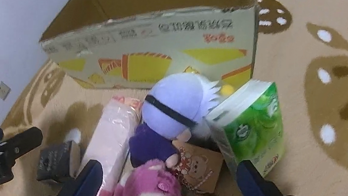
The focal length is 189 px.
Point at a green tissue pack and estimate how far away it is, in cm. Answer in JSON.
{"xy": [255, 128], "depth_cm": 11.6}
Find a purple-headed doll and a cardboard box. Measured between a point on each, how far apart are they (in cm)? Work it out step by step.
Purple-headed doll: pixel (170, 113), depth: about 15.6 cm
Cardboard box: pixel (158, 36), depth: about 15.0 cm
Offset across the image: about 6.5 cm
Depth offset = 15.6 - 15.0 = 0.6 cm
Total distance = sqrt(offset across the image^2 + depth offset^2) = sqrt(6.5^2 + 0.6^2) = 6.5 cm
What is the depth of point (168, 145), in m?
0.165
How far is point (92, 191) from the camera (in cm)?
8.8
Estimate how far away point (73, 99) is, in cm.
27.4
